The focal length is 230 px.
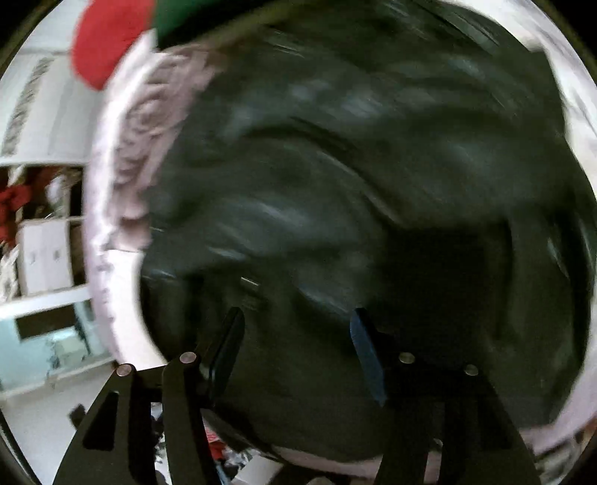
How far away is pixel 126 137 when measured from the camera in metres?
0.30

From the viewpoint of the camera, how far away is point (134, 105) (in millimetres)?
291

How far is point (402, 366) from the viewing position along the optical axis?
2.75 inches

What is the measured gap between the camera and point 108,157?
13.86 inches

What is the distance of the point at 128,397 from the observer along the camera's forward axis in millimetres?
51

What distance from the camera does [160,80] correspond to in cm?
24.9

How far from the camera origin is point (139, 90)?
0.29 m
